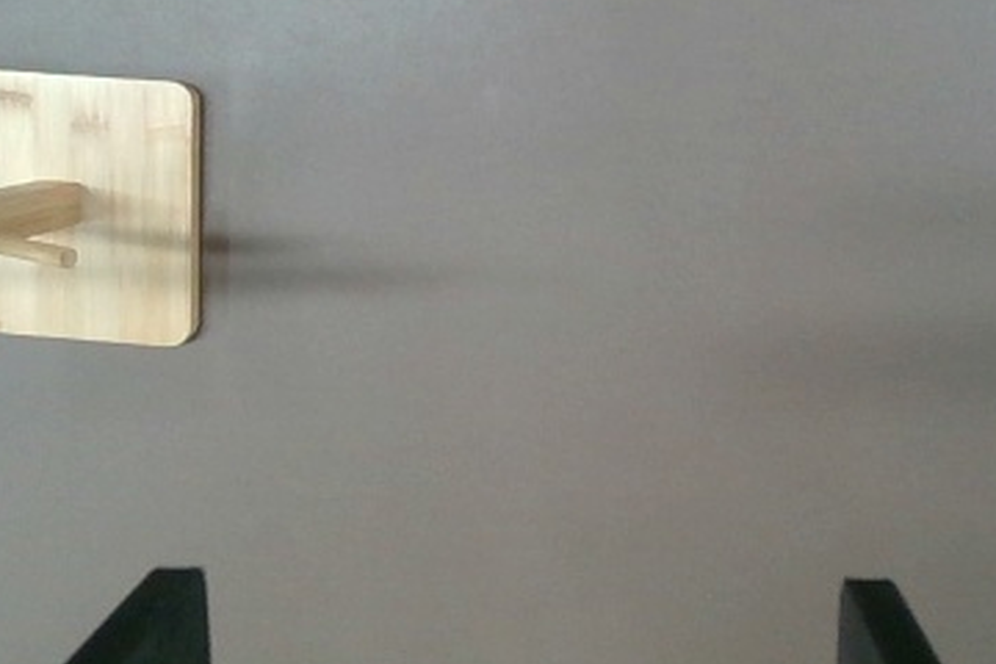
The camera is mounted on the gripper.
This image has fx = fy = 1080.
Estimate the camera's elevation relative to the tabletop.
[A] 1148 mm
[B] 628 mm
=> [B] 628 mm
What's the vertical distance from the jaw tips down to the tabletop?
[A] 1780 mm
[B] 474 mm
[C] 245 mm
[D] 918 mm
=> [B] 474 mm
